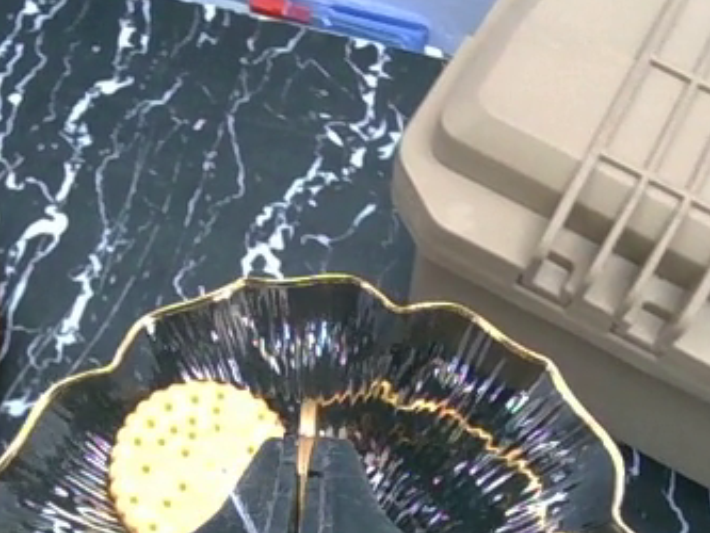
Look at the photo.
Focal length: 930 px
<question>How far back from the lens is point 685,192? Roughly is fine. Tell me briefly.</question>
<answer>About 32 cm.</answer>
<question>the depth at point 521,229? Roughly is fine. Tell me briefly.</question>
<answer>Roughly 34 cm.</answer>
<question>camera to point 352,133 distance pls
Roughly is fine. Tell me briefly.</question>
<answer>Roughly 58 cm from the viewpoint.</answer>
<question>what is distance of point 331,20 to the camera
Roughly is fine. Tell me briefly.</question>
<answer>About 62 cm from the camera.</answer>
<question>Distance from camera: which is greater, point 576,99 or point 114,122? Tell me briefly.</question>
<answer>Looks like point 114,122.</answer>
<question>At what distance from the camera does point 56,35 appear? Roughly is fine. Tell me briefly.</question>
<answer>Roughly 60 cm from the viewpoint.</answer>
